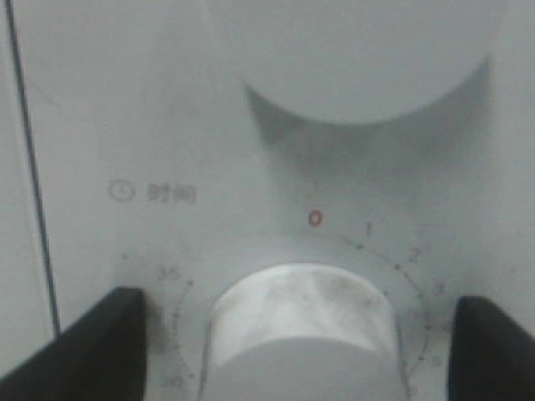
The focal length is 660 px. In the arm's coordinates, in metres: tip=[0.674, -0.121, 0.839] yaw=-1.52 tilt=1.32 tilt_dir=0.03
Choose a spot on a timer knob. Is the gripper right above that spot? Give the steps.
Timer knob: at (305, 369)
Where the gripper would land: (306, 337)
Error right in the image ≈ -0.001 m
Error up in the image ≈ -0.012 m
Image right, in the arm's axes = (cos(yaw), sin(yaw)) = (cos(-1.52), sin(-1.52)) = (0.051, -0.999)
Image up, in the arm's axes = (-sin(yaw), cos(yaw)) = (0.999, 0.051)
Move = error right × image right + error up × image up = -0.001 × (0.051, -0.999) + (-0.012) × (0.999, 0.051) = (-0.012, 0.000) m
Target = tip + move = (0.674, -0.121) + (-0.012, 0.000) = (0.662, -0.121) m
Distance to move = √((-0.012)² + 0.000²) = 0.012 m
Lined up (within 0.02 m)? 0.012 < 0.02, so yes
